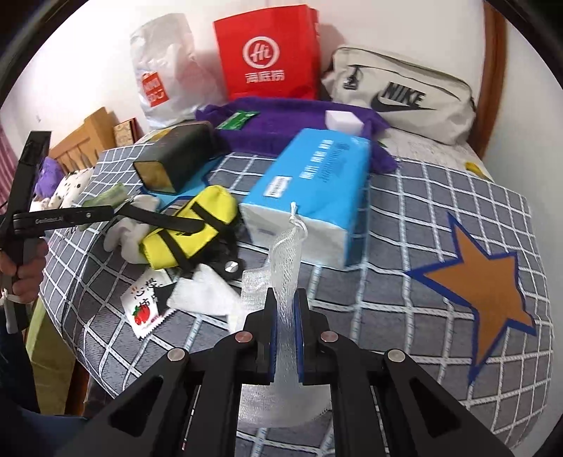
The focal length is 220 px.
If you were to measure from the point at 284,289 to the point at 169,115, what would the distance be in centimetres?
57.5

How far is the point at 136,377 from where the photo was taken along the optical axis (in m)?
0.13

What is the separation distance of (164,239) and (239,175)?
0.463ft

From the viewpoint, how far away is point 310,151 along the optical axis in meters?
0.20

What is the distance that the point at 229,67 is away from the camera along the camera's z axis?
0.40 meters

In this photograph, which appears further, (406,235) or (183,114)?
(183,114)

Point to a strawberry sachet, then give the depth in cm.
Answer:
(144, 309), 16.7 cm

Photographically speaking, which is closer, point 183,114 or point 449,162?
point 449,162

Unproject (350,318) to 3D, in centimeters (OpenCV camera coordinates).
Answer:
(4.9, 6.0, 15.2)

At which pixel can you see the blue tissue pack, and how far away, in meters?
[313,190], 0.166 meters

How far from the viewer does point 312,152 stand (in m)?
0.20

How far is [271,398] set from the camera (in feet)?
0.36

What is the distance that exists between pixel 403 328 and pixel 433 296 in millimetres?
47

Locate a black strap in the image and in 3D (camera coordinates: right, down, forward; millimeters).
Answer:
(165, 220), at (-132, -21, 212)

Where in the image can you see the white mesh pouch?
[287,267]

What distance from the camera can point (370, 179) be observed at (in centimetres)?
25.8

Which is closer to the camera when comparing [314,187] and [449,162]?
[314,187]

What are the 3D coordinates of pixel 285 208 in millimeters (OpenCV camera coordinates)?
(0, -22, 158)

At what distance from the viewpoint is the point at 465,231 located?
0.20 metres

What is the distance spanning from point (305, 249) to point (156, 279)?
15.2cm

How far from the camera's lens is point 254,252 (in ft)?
0.66
